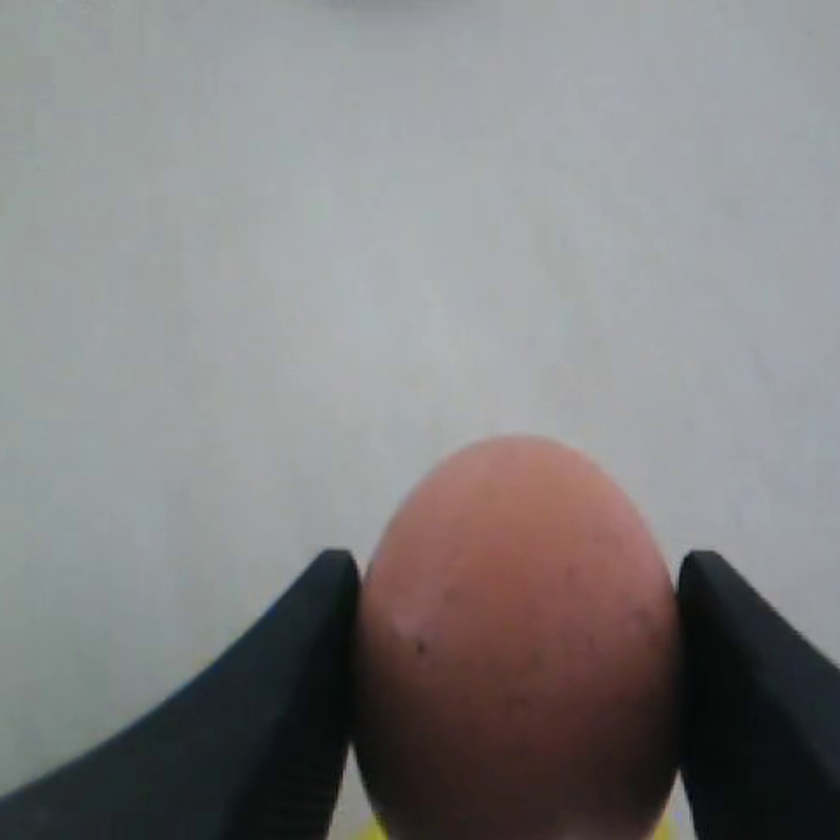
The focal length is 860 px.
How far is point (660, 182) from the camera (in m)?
0.501
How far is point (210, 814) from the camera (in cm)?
6.3
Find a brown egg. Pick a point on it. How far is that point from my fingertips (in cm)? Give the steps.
Where the fingertips would meet: at (522, 613), depth ≈ 12.0 cm
Brown egg: at (518, 625), depth ≈ 9.5 cm
Forward = object depth - fingertip depth = 9.5 - 12.0 = -2.5 cm
Right of the fingertips ≈ 0.0 cm
Down from the fingertips ≈ -0.5 cm
Distance = √(forward² + right² + down²) = √((-2.5)² + 0.0² + (-0.5)²) = 2.5 cm
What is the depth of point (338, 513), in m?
0.379
